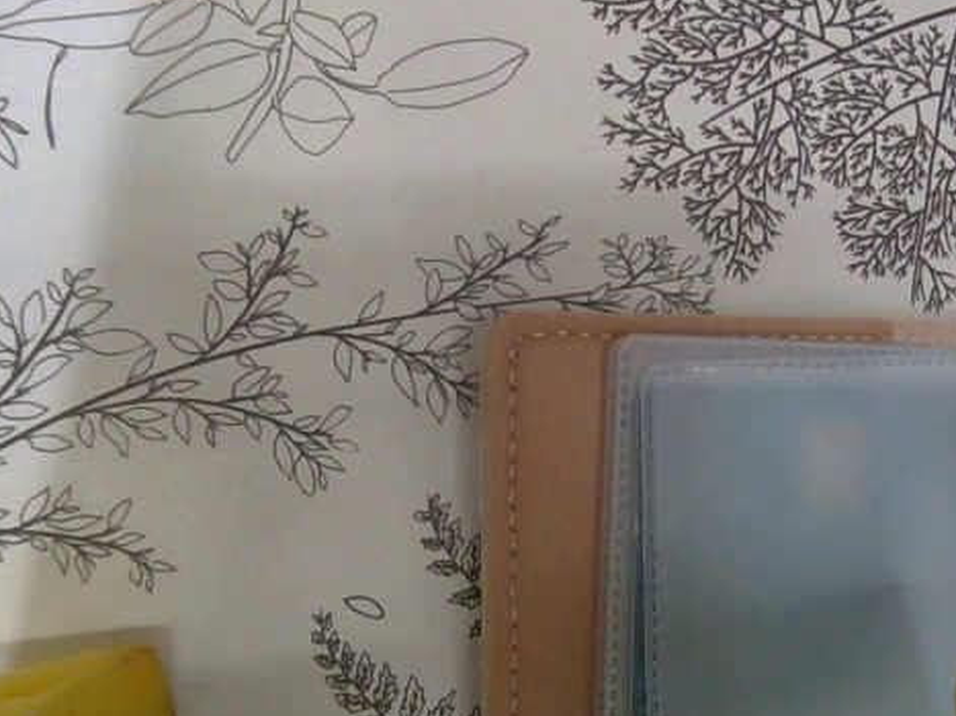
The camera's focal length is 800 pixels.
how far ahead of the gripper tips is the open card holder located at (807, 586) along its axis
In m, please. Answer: 0.018
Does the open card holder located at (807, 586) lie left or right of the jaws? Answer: right
